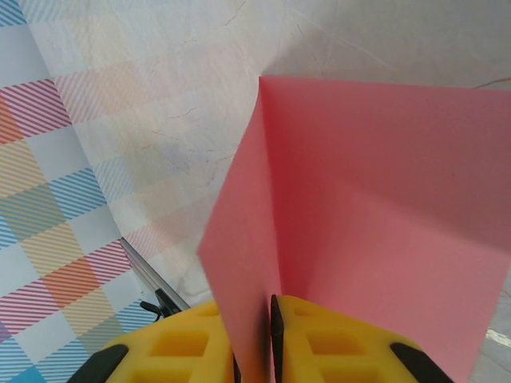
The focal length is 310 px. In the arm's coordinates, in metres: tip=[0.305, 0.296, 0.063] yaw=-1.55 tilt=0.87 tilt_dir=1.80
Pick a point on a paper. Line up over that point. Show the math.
Paper: at (387, 187)
Where the gripper would land: (357, 232)
Gap right in the picture: about 0.005 m
Gap up in the picture: about 0.024 m
Picture right, in the arm's axes = (cos(yaw), sin(yaw)) = (cos(-1.55), sin(-1.55)) = (0.021, -1.000)
Picture up, in the arm's axes = (-sin(yaw), cos(yaw)) = (1.000, 0.021)
Move = gap right * picture right + gap up * picture up = 0.005 * (0.021, -1.000) + 0.024 * (1.000, 0.021) = (0.024, -0.004) m
Target = tip + move = (0.305, 0.296) + (0.024, -0.004) = (0.329, 0.292) m
Length of the move = sqrt(0.024^2 + (-0.004)^2) = 0.024 m
Already lined up (within 0.02 m)? 0.024 >= 0.02, so no
